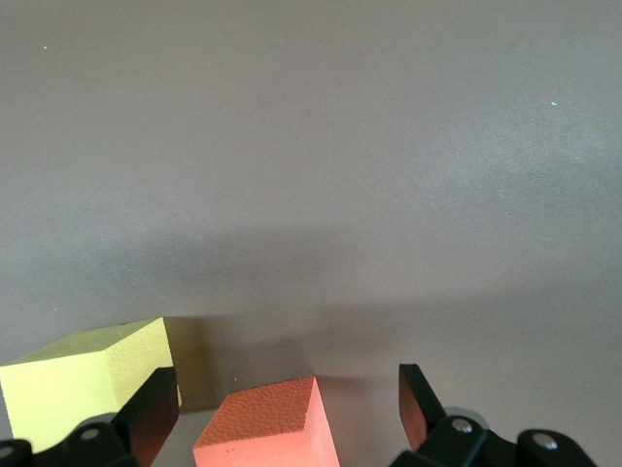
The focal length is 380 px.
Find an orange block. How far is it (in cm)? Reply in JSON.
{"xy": [273, 425], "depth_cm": 19.6}
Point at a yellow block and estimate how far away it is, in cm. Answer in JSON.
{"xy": [83, 377], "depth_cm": 18.9}
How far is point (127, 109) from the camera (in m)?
0.24
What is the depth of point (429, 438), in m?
0.10
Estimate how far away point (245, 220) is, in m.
0.24
